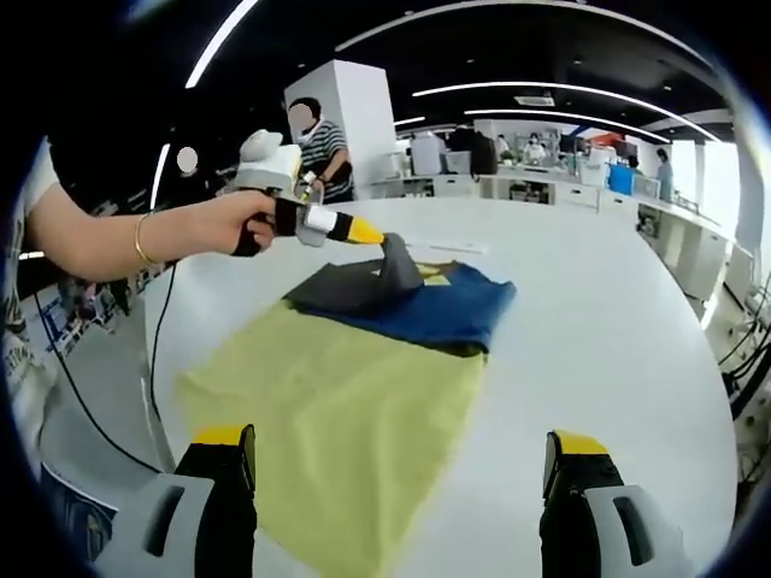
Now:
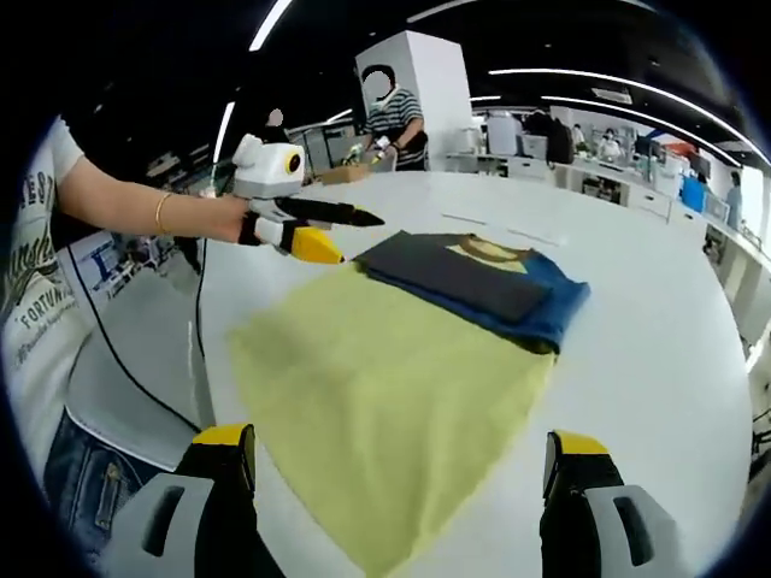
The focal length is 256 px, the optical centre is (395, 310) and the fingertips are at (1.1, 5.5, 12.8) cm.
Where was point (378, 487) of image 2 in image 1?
[334, 505]
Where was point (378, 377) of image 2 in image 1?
[319, 403]
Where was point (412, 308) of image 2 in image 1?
[342, 335]
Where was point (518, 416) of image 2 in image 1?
[455, 420]
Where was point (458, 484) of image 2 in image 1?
[408, 493]
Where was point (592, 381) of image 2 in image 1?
[527, 373]
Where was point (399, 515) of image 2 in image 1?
[360, 530]
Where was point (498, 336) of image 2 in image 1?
[426, 348]
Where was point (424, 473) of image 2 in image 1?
[376, 486]
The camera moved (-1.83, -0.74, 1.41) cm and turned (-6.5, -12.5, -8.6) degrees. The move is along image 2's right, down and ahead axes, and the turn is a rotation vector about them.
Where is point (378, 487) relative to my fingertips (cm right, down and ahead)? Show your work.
Match in image 1: (334, 505)
Lens distortion: too large to triangulate
Depth by eye ≈ 15.1 cm
Right of the camera ≈ -1.2 cm
Down from the camera ≈ 12.7 cm
Offset = (right, down, depth) − fingertips = (-1.2, 12.7, 15.1) − (1.1, 5.5, 12.8) = (-2.3, 7.2, 2.3) cm
Between the fingers? no
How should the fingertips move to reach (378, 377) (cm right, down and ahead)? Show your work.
Match in image 1: (319, 403)
Lens distortion: too large to triangulate
Depth by eye ≈ 23.1 cm
Right of the camera ≈ -1.6 cm
Down from the camera ≈ 6.3 cm
Offset = (right, down, depth) − fingertips = (-1.6, 6.3, 23.1) − (1.1, 5.5, 12.8) = (-2.7, 0.8, 10.3) cm
Between the fingers? no
